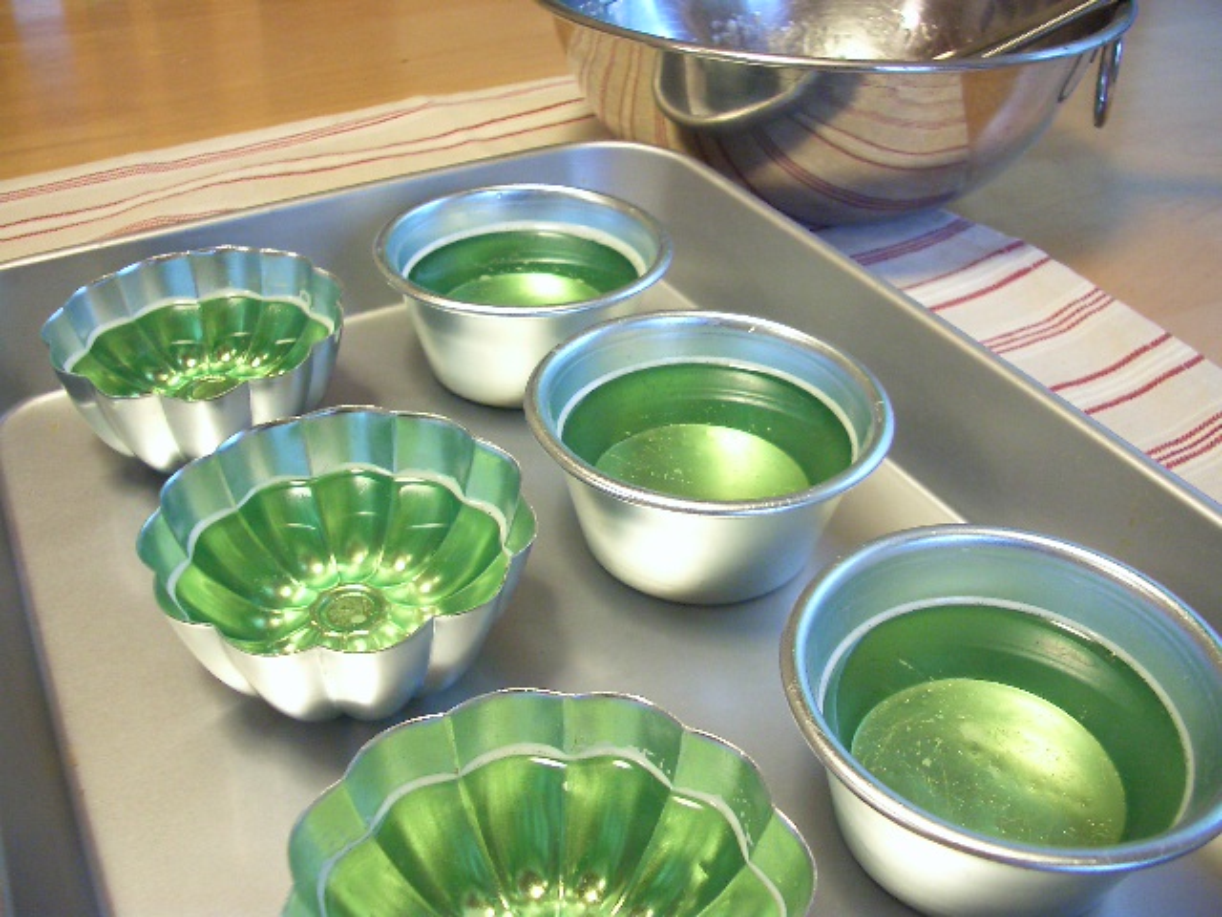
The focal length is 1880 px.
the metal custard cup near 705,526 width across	7.7 centimeters
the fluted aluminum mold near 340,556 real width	8.7 centimeters
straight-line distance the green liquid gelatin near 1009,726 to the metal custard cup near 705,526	7.7 centimeters
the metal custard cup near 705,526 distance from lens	41.0 centimeters
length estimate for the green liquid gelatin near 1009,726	7.5 centimeters
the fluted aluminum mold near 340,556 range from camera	44.0 centimeters
